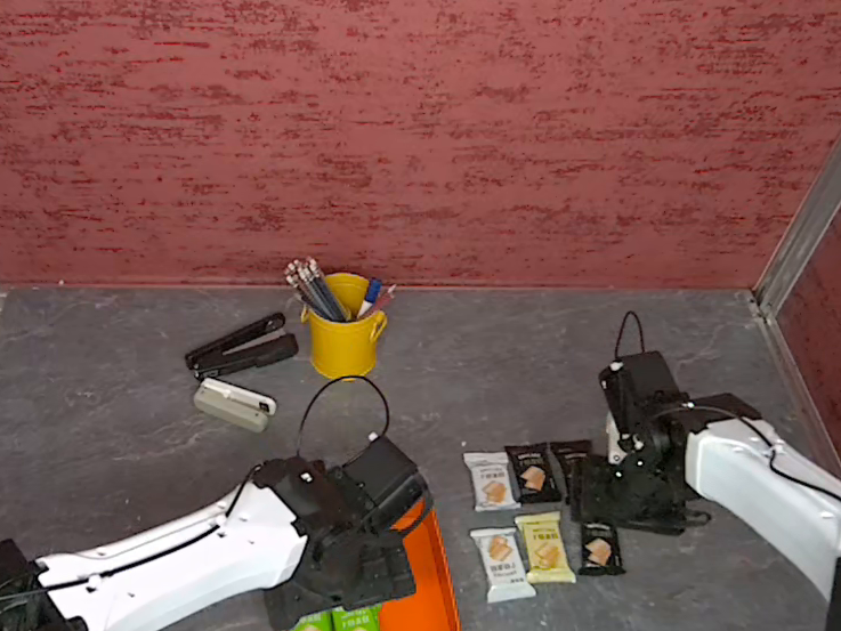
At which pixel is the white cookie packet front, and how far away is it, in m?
(500, 558), 0.947 m
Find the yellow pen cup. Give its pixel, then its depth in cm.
(344, 346), 109.9 cm
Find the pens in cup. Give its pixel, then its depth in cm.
(304, 274), 101.3 cm
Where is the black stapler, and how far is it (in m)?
(267, 339), 1.142 m
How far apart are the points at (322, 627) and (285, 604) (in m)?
0.14
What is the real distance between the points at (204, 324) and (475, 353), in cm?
39.1
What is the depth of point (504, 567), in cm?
94.6
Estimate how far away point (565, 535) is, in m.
0.98
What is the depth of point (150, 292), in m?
1.24
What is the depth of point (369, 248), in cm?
122.1
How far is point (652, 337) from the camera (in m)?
1.19
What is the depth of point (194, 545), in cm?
52.9
